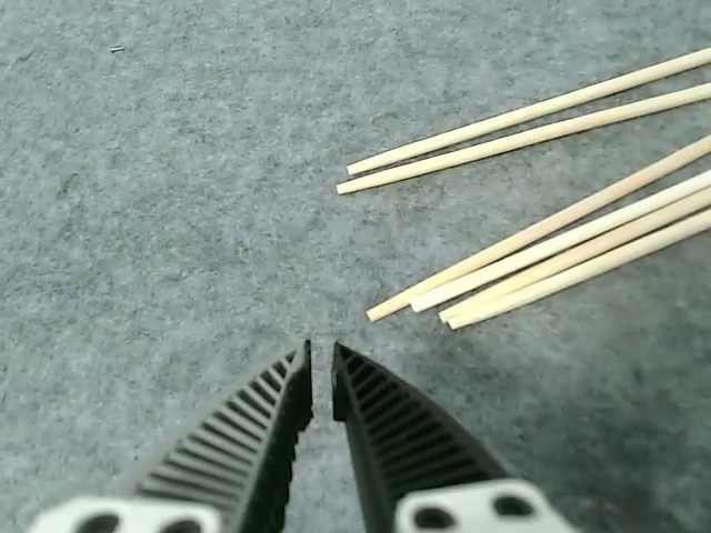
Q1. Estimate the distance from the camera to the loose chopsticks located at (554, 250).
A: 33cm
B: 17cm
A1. B: 17cm

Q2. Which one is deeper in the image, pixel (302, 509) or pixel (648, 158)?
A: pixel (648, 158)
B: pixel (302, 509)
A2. A: pixel (648, 158)

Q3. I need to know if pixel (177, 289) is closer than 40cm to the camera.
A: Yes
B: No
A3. A: Yes

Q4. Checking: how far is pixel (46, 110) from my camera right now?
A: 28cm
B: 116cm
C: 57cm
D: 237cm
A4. A: 28cm

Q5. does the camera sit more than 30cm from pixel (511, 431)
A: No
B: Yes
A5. A: No

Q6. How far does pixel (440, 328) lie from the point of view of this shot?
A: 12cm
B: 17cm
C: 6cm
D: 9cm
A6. B: 17cm

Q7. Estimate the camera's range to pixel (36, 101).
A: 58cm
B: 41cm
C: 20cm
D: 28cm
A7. D: 28cm

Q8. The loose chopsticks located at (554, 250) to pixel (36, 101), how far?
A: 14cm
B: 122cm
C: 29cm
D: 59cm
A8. C: 29cm

